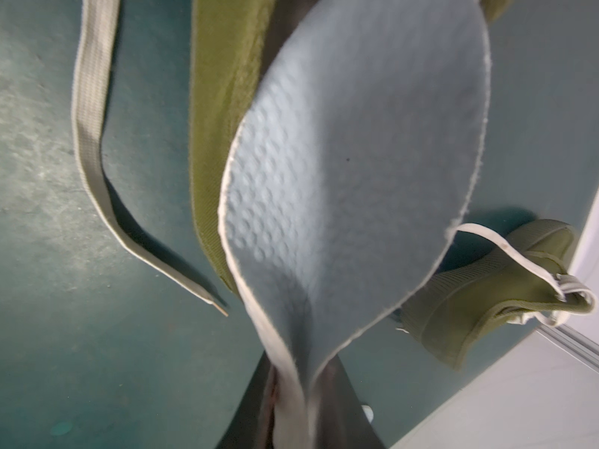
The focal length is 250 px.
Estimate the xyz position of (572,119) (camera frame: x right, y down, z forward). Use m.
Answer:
(0.316, -0.113, 0.302)

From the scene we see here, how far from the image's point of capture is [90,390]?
17.1 centimetres

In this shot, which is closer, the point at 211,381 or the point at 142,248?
the point at 142,248

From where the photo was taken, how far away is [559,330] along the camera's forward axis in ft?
1.84

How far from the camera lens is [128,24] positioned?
0.11 m

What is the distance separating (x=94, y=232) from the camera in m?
0.14

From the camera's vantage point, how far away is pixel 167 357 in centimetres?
18.7

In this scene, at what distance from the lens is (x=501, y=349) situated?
20.90 inches

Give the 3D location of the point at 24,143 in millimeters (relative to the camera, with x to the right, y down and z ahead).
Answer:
(-127, -35, 111)

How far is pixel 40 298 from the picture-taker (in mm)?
136

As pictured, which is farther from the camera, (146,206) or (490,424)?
(490,424)

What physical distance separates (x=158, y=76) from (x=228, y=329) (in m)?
0.17

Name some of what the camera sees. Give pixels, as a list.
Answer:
- pale blue foam insole (348, 175)

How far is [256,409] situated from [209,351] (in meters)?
0.15

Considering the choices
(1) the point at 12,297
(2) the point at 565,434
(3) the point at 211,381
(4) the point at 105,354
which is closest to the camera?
(1) the point at 12,297

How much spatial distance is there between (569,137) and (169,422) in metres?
0.52

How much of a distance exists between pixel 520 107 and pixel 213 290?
0.33m

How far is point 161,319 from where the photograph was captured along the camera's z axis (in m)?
0.17
